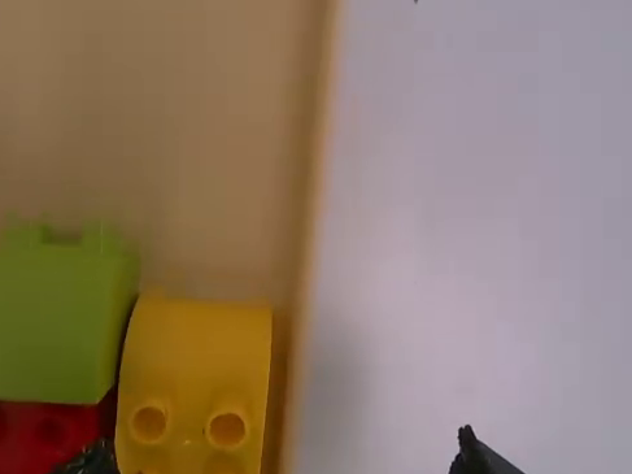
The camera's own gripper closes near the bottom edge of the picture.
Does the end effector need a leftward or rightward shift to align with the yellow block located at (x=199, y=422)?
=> left
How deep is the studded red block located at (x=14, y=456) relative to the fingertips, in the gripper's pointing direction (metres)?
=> around 0.009 m
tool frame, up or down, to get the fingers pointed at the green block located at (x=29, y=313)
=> up
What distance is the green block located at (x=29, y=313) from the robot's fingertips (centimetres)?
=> around 5.7 cm
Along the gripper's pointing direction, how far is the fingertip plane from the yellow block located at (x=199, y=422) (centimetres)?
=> around 1.2 cm
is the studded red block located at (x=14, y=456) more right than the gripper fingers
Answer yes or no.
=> no
